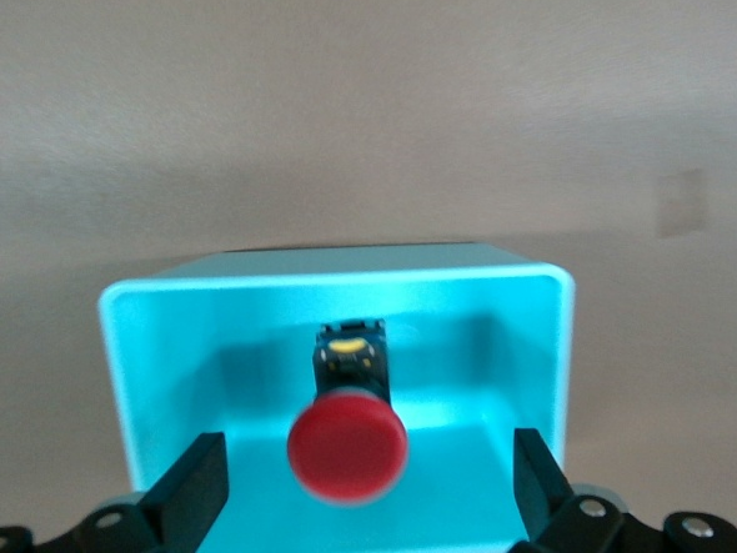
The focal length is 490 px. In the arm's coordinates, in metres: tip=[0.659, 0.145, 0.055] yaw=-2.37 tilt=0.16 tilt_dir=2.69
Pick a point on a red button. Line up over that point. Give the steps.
Red button: at (347, 441)
Where the gripper would land: (373, 441)
Offset right in the picture: about -0.008 m
Offset up in the picture: about 0.009 m
Picture right, in the arm's axes = (cos(yaw), sin(yaw)) = (cos(-2.37), sin(-2.37)) = (-0.717, -0.697)
Picture up, in the arm's axes = (-sin(yaw), cos(yaw)) = (0.697, -0.717)
Move = offset right * picture right + offset up * picture up = -0.008 * (-0.717, -0.697) + 0.009 * (0.697, -0.717) = (0.012, -0.001) m
Goal = tip + move = (0.659, 0.145) + (0.012, -0.001) = (0.671, 0.144) m
Distance to move = sqrt(0.012^2 + (-0.001)^2) = 0.012 m
Lined up already (within 0.02 m)? 0.012 < 0.02, so yes
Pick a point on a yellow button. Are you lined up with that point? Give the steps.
Yellow button: at (342, 346)
Where the gripper would land: (373, 441)
Offset right in the picture: about -0.010 m
Offset up in the picture: about 0.028 m
Picture right, in the arm's axes = (cos(yaw), sin(yaw)) = (cos(-2.37), sin(-2.37)) = (-0.717, -0.697)
Picture up, in the arm's axes = (-sin(yaw), cos(yaw)) = (0.697, -0.717)
Move = offset right * picture right + offset up * picture up = -0.010 * (-0.717, -0.697) + 0.028 * (0.697, -0.717) = (0.027, -0.013) m
Goal = tip + move = (0.659, 0.145) + (0.027, -0.013) = (0.686, 0.132) m
Distance to move = sqrt(0.027^2 + (-0.013)^2) = 0.030 m
Lined up (within 0.02 m)? 0.030 >= 0.02, so no
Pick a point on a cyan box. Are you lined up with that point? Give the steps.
Cyan box: at (209, 337)
Where the gripper would land: (373, 441)
Offset right in the picture: about -0.073 m
Offset up in the picture: about 0.017 m
Picture right, in the arm's axes = (cos(yaw), sin(yaw)) = (cos(-2.37), sin(-2.37)) = (-0.717, -0.697)
Picture up, in the arm's axes = (-sin(yaw), cos(yaw)) = (0.697, -0.717)
Move = offset right * picture right + offset up * picture up = -0.073 * (-0.717, -0.697) + 0.017 * (0.697, -0.717) = (0.064, 0.039) m
Goal = tip + move = (0.659, 0.145) + (0.064, 0.039) = (0.723, 0.184) m
Distance to move = sqrt(0.064^2 + 0.039^2) = 0.075 m
Lined up (within 0.02 m)? 0.075 >= 0.02, so no
